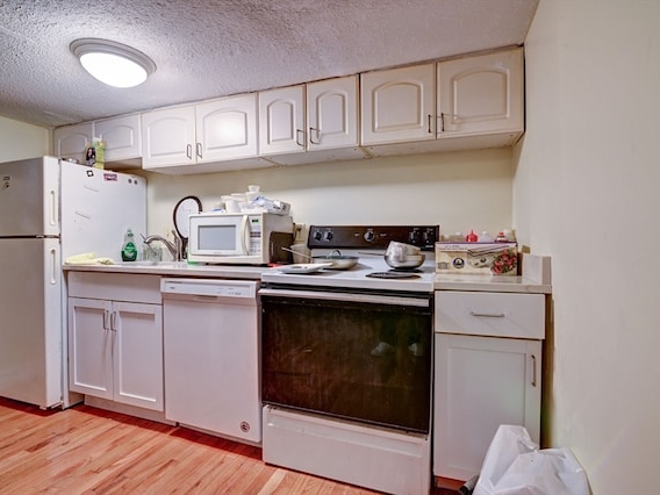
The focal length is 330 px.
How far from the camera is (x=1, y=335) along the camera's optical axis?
7.29ft

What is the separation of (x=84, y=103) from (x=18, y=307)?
1.41 metres

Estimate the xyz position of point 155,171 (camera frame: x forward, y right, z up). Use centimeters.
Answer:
(253, -133, 58)

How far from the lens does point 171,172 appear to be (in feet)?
8.35

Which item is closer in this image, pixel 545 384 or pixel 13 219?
pixel 545 384

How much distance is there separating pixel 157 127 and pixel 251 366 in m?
1.80

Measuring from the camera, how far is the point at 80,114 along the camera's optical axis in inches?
97.0

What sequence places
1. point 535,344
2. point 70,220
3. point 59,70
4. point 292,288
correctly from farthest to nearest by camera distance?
point 70,220 → point 59,70 → point 292,288 → point 535,344

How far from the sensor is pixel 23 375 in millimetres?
2142

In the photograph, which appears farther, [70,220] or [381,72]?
[70,220]

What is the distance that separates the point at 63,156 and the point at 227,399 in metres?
2.43

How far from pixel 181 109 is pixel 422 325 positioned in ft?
6.87

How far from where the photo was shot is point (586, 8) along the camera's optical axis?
85cm

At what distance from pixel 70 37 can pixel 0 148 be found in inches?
61.4

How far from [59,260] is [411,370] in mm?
2245

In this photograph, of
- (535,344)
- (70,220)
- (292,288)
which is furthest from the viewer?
(70,220)

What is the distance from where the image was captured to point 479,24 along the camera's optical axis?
1.43m

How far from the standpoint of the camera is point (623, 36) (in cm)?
68

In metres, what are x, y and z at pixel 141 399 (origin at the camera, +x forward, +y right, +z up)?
(1.92, -1.09, -0.88)

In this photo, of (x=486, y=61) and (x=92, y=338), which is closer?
(x=486, y=61)

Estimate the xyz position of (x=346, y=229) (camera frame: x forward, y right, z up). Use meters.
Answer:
(2.12, 0.11, 0.11)

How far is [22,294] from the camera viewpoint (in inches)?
83.4

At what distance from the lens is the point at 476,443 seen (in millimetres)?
1271
